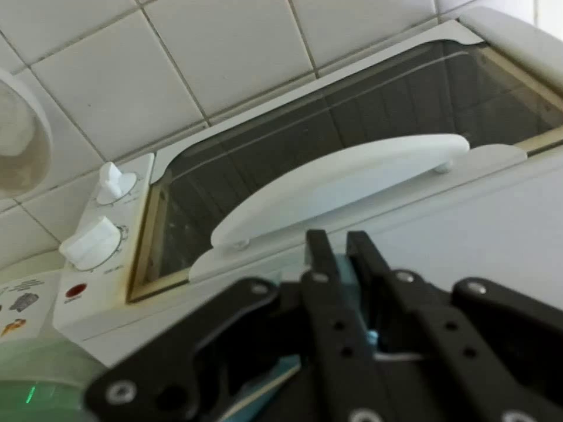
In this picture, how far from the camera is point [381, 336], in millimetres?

133 mm

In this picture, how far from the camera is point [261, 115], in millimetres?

365 mm

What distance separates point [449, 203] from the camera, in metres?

0.23 m

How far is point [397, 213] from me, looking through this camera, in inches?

9 in

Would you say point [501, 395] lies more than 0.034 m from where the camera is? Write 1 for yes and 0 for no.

1

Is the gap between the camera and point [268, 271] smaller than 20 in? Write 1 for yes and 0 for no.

1

